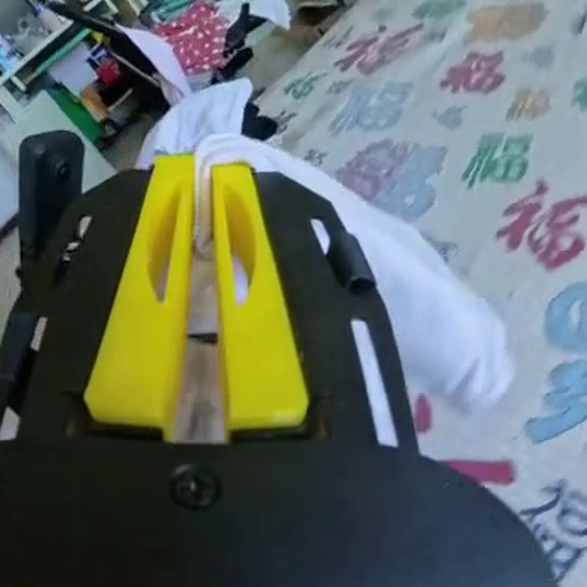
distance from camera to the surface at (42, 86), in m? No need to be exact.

about 1.93 m

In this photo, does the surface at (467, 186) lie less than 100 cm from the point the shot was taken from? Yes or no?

yes

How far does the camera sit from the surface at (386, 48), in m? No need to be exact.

about 0.88 m

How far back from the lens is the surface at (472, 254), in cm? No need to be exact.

about 51 cm

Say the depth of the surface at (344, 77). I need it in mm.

about 893 mm

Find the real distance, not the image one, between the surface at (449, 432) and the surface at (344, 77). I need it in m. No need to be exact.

about 0.79 m

